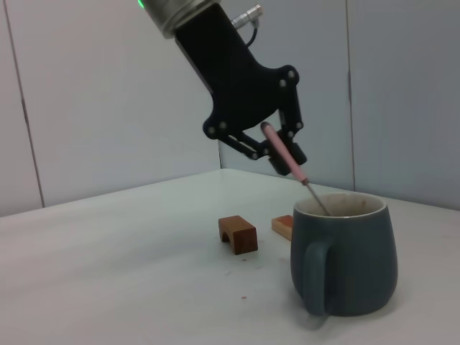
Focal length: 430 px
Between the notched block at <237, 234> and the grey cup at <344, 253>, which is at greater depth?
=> notched block
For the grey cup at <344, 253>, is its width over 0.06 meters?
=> yep
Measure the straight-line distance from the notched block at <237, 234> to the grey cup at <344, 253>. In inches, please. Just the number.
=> 7.3
